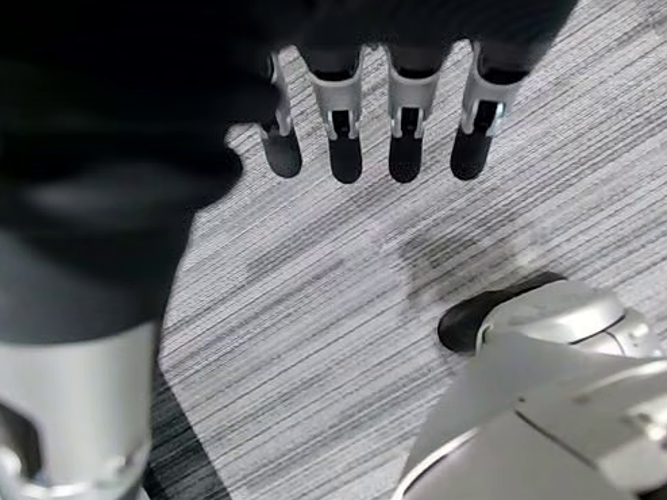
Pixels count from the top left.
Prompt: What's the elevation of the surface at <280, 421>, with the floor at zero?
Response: 0.000 m

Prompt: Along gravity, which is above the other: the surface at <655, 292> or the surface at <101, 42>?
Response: The surface at <101, 42>

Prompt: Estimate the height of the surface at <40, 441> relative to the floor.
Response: 0.501 m

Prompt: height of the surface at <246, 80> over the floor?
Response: 0.503 m

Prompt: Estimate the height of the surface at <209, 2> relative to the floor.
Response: 0.511 m

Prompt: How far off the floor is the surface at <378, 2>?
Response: 0.489 m

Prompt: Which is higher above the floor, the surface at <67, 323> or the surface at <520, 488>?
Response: The surface at <67, 323>

